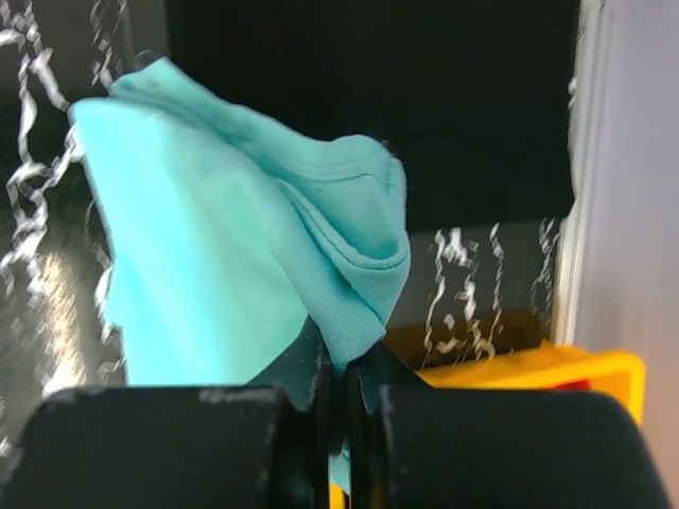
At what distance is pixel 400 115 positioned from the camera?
275 mm

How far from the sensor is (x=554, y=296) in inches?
13.91

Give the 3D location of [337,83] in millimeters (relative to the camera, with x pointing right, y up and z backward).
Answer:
(-4, 111, -262)

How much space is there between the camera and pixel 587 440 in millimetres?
31

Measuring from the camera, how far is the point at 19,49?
0.784ft

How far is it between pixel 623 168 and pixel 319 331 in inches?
13.83

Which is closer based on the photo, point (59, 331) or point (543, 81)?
point (59, 331)

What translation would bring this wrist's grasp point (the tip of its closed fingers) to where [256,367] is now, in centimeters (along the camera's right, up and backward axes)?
(-3.2, -2.3, -1.3)

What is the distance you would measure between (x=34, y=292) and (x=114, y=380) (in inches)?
3.04

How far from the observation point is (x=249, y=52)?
255 millimetres

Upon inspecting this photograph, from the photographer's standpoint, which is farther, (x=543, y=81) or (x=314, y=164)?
(x=543, y=81)

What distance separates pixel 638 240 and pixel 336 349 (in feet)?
1.12

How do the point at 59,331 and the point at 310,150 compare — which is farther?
the point at 59,331

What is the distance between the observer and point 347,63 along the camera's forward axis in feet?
0.85

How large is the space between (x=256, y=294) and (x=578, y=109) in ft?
1.07

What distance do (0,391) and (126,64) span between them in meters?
0.23

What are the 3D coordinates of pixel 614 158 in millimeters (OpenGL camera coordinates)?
(232, 86, -352)

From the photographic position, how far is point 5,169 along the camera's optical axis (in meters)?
0.25

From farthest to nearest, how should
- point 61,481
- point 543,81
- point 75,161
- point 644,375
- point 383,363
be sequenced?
point 644,375
point 543,81
point 75,161
point 383,363
point 61,481

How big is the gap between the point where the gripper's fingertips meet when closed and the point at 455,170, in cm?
18.3

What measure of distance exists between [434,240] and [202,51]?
20.5 cm

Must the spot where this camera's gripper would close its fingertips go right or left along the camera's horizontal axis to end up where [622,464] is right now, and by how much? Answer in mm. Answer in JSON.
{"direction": "right", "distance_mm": 22}

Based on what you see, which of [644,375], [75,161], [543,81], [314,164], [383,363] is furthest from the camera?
[644,375]

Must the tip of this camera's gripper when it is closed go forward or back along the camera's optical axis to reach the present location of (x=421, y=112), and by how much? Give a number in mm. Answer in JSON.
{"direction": "forward", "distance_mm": 130}

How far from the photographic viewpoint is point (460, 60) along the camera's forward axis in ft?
0.91

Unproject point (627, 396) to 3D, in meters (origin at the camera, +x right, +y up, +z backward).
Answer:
(0.215, -0.104, -0.311)

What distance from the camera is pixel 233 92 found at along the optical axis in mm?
260
